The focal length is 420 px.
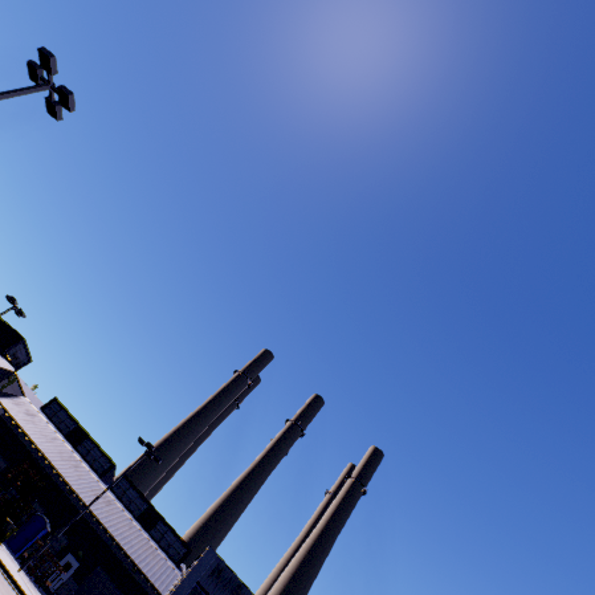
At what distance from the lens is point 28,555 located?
3312 centimetres

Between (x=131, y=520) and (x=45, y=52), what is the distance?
41659mm

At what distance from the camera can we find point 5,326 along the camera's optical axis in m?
42.9

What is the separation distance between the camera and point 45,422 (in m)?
43.7

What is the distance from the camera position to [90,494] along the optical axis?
1513 inches

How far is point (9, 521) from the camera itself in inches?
1176

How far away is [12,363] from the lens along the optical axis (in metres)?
44.0

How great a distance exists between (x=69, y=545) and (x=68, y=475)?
689cm

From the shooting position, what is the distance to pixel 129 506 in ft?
148

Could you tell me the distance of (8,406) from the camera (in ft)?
128

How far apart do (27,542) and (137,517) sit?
12267mm

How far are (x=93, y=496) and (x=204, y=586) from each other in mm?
12803

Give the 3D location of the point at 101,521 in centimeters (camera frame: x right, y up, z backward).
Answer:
(-1664, -1862, -3593)

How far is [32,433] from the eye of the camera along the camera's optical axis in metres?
38.5

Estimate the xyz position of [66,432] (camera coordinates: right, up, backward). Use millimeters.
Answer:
(-25982, -14898, -47052)

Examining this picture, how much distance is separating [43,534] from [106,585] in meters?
7.85

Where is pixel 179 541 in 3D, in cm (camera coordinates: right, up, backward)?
(-1243, -2496, -4476)
